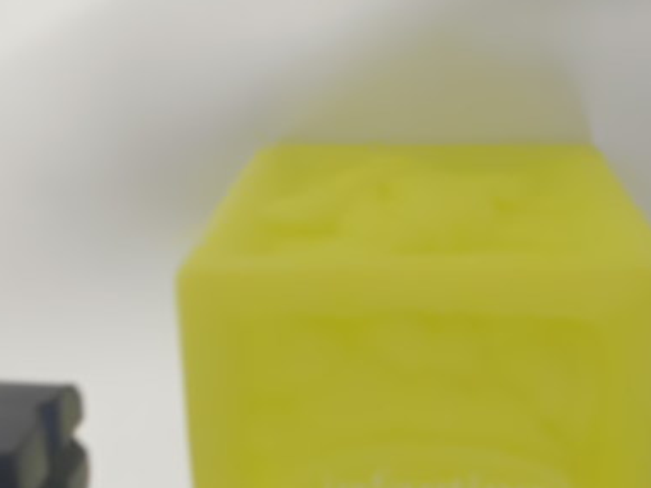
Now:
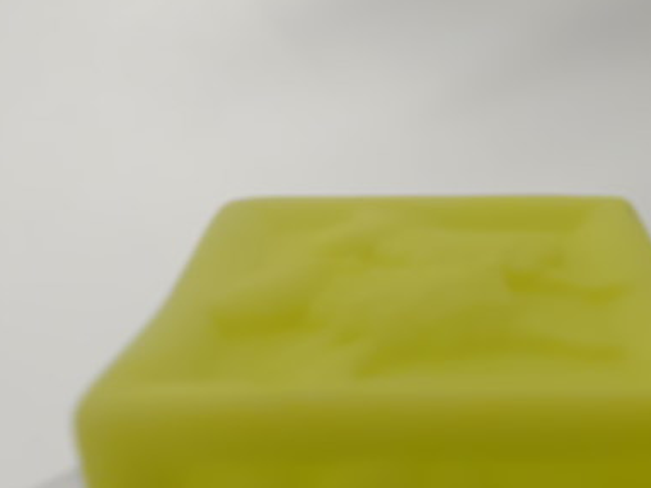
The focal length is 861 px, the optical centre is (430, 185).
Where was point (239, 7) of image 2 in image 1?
out of view
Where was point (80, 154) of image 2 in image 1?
out of view
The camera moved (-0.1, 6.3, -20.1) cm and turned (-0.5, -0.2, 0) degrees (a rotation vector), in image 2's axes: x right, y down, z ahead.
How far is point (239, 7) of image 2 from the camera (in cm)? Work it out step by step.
Same point in image 1: out of view, so can't triangulate
Depth by eye: about 34.3 cm
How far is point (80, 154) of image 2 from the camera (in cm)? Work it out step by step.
Same point in image 1: out of view, so can't triangulate
Depth by eye: about 35.9 cm
